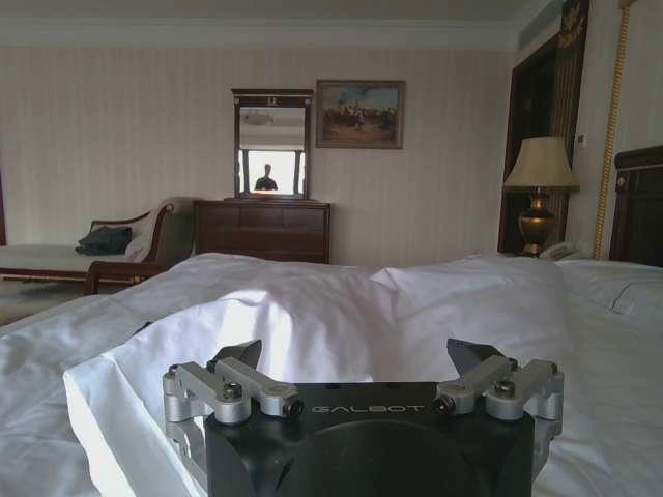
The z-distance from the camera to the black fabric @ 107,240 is 3464 millimeters.
